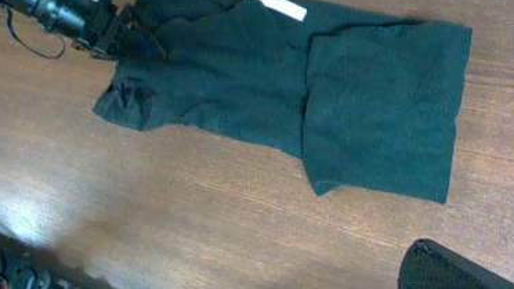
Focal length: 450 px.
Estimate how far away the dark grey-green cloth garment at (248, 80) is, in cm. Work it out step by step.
Physical size ≈ 35.2 cm
Opposite edges: (137, 58), (453, 123)
Size in pixels = √((453 − 137)² + (123 − 58)²) = 323 px
Distance from the camera = focal length × physical size / size in pixels = 450 × 35.2 / 323 = 49.0 cm
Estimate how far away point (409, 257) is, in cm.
9.3
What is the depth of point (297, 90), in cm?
50.3
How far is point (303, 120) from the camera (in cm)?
47.9
